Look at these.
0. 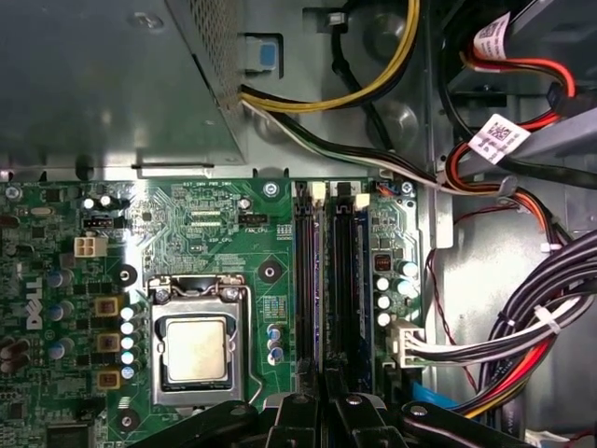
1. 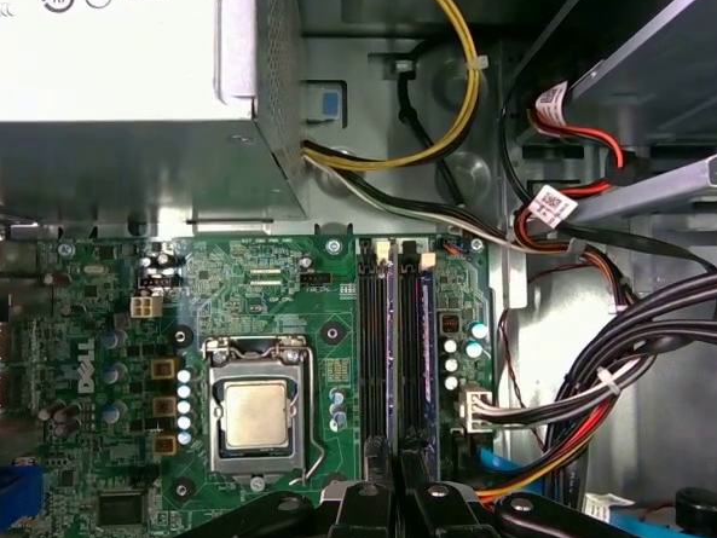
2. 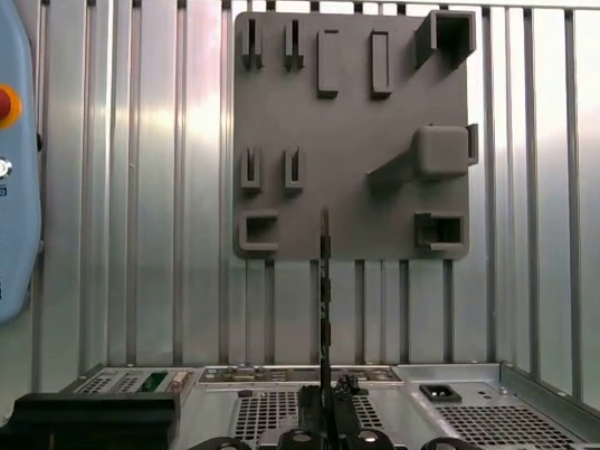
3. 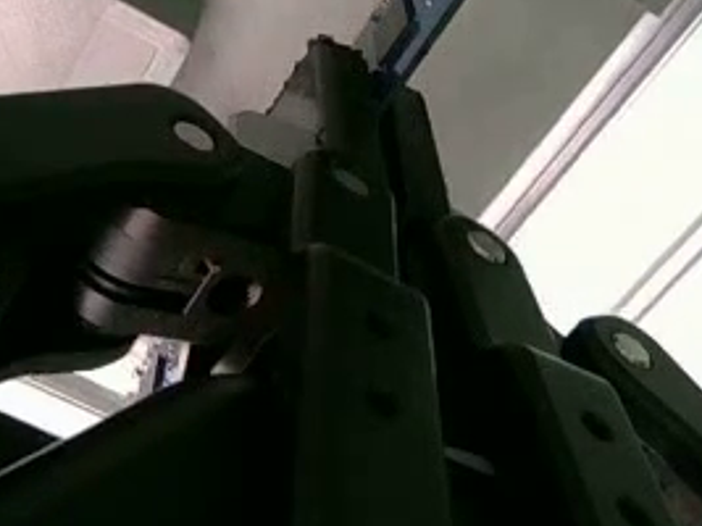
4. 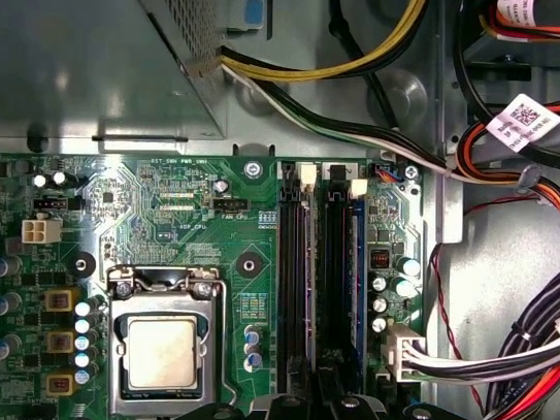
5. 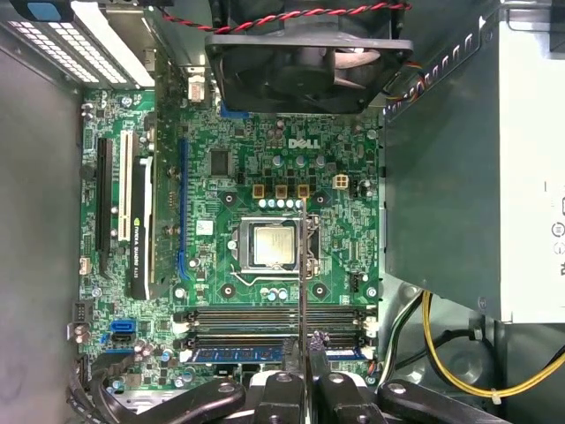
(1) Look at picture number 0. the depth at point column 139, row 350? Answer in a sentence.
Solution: The camera is separated from point column 139, row 350 by 189 mm.
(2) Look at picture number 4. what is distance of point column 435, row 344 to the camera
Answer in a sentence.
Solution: Relative to the camera, point column 435, row 344 sits at a depth of 197 mm.
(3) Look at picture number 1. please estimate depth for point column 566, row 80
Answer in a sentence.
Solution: The distance from the camera to point column 566, row 80 is 186 mm.
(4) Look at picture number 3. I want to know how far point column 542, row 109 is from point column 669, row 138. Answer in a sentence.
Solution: Point column 669, row 138 lies at a distance from point column 542, row 109 of about 31 mm.
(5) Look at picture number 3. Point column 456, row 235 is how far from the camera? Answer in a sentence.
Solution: Measured from the camera, point column 456, row 235 is 131 mm away.
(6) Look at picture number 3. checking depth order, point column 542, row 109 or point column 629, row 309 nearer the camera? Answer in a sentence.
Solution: Of the two, point column 542, row 109 and point column 629, row 309, the one nearest the camera is point column 542, row 109.
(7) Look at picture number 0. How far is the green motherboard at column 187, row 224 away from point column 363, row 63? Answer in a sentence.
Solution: The green motherboard at column 187, row 224 and point column 363, row 63 sit about 135 mm from each other.
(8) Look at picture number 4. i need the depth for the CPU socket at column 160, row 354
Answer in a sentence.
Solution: From where the picture was taken, the CPU socket at column 160, row 354 is about 179 mm away.
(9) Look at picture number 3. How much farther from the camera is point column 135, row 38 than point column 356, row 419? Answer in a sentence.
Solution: The depth offset of point column 135, row 38 relative to point column 356, row 419 is 105 mm.
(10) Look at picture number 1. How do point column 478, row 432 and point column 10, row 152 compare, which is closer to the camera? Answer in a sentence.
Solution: For point column 478, row 432 versus point column 10, row 152, closer to the camera is point column 10, row 152.
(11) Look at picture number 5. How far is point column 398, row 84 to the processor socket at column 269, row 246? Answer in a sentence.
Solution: distance from point column 398, row 84 to the processor socket at column 269, row 246 is roughly 156 mm
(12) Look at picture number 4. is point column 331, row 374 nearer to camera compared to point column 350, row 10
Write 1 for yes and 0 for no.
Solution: 1
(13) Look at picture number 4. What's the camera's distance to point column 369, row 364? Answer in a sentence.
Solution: The distance from the camera to point column 369, row 364 is 181 mm.
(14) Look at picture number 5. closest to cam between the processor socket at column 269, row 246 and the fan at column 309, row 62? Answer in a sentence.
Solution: Between the fan at column 309, row 62 and the processor socket at column 269, row 246, the nearer to the camera turns out to be the fan.
